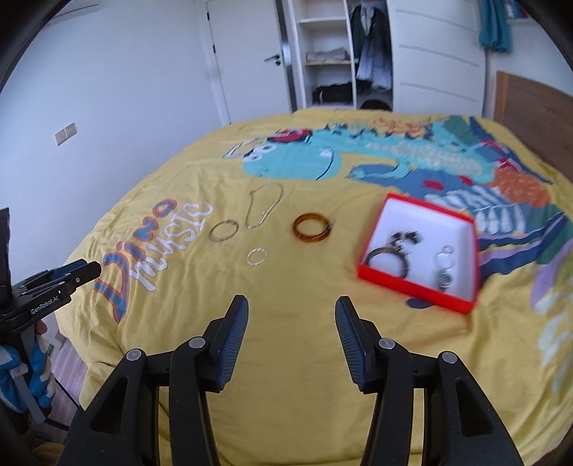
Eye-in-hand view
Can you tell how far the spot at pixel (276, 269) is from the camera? 0.376m
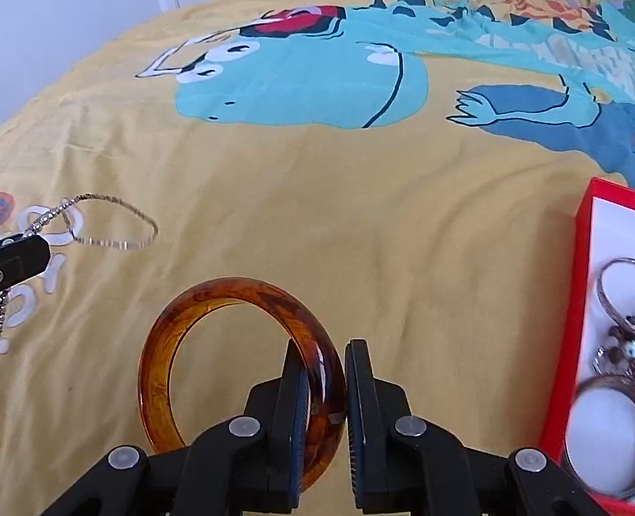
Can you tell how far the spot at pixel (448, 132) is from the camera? 0.324m
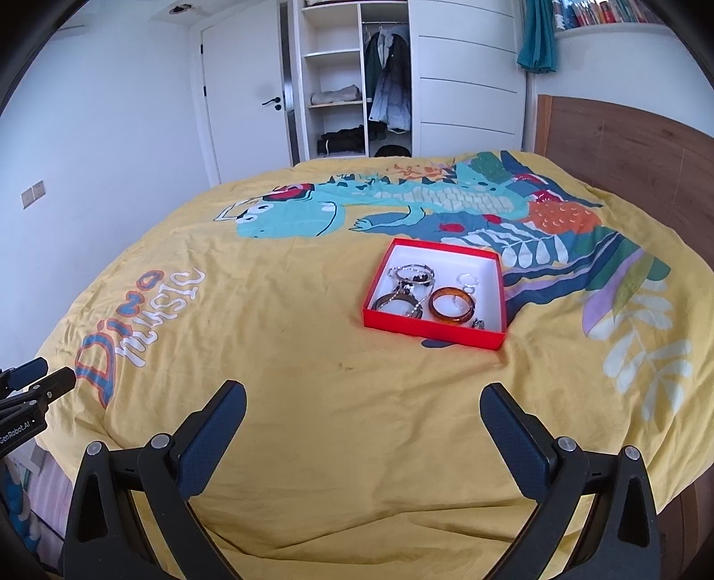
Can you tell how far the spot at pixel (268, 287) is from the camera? 0.490m
